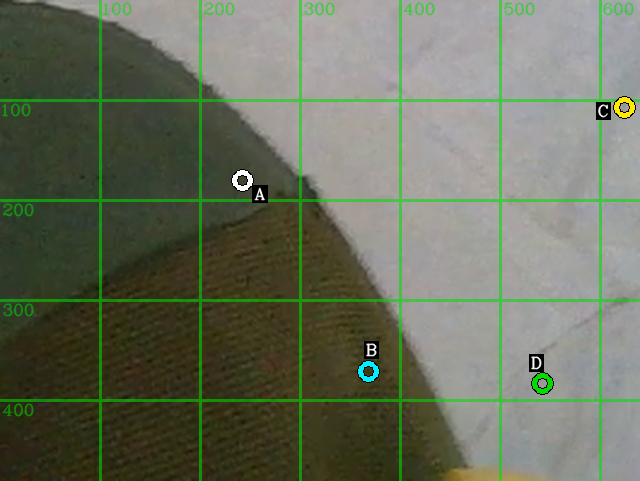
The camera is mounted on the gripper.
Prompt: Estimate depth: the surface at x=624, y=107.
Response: The depth is 0.183m.

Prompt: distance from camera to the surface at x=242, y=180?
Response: Estimated at 0.106m.

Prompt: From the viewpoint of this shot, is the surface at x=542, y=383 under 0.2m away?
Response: yes

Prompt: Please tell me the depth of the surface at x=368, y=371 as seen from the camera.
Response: Looks like 0.112m.

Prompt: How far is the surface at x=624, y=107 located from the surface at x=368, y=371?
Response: Close to 0.095m.

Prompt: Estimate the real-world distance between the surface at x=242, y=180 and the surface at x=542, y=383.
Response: ~0.087m

